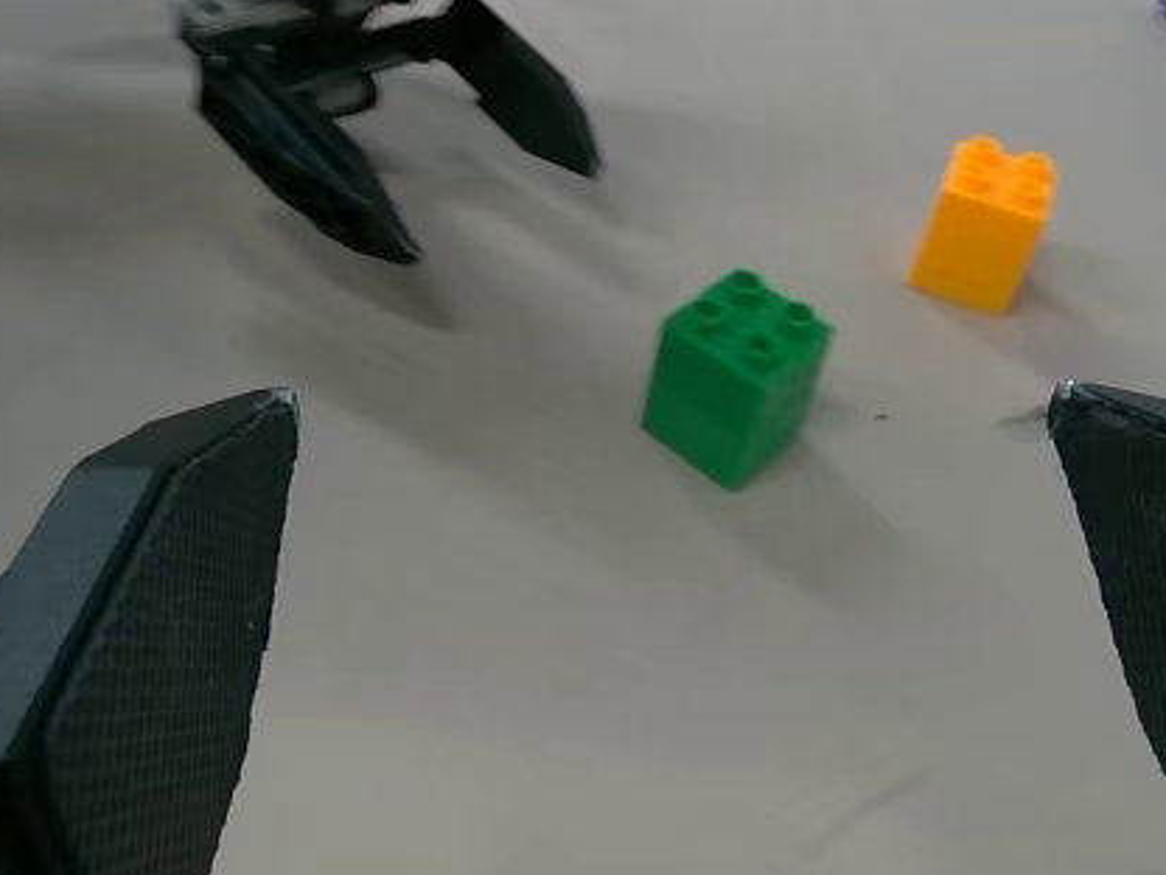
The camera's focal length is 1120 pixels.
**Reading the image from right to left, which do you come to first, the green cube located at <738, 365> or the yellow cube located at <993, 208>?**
the yellow cube

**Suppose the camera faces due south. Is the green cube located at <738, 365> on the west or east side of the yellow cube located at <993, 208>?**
east

